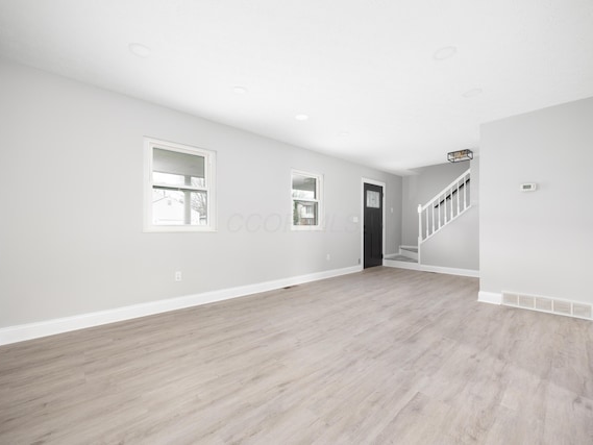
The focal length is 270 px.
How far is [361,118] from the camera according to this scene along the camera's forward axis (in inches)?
153

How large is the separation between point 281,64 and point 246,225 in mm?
2493

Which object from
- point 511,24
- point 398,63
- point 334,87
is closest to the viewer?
point 511,24

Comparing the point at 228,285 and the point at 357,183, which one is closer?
the point at 228,285

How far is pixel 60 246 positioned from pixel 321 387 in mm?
2887

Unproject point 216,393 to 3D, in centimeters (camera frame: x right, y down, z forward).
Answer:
(-54, 114, 180)

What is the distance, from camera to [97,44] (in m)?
2.30

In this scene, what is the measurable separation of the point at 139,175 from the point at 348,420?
328 cm

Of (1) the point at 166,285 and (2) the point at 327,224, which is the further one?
(2) the point at 327,224

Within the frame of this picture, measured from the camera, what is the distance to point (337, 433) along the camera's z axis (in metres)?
1.45

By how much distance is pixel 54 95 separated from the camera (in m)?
2.75

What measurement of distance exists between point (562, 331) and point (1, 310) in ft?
18.2

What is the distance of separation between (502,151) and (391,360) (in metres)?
3.36

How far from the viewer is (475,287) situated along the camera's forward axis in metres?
4.93

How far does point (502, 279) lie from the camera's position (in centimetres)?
383

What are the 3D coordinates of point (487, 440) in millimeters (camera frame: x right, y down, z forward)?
(984, 1125, 1416)

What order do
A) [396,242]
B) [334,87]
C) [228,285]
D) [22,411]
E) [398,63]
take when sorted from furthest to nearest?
1. [396,242]
2. [228,285]
3. [334,87]
4. [398,63]
5. [22,411]

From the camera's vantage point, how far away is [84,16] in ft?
6.50

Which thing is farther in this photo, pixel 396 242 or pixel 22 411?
pixel 396 242

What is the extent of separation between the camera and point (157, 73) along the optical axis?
272cm

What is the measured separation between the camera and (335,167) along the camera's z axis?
611cm

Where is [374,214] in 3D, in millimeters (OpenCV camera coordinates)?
(2127, -229, 7433)

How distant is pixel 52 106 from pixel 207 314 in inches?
110
